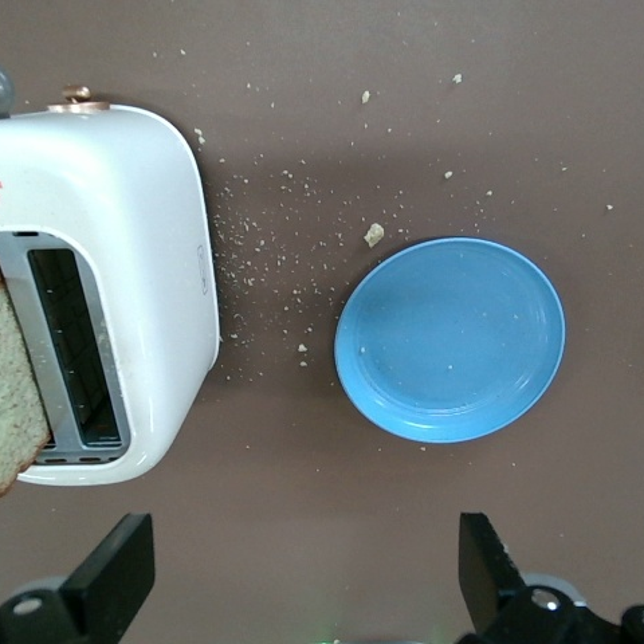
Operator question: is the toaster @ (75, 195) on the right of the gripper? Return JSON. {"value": false}
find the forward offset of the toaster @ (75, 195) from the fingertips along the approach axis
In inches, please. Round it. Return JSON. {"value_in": 4}
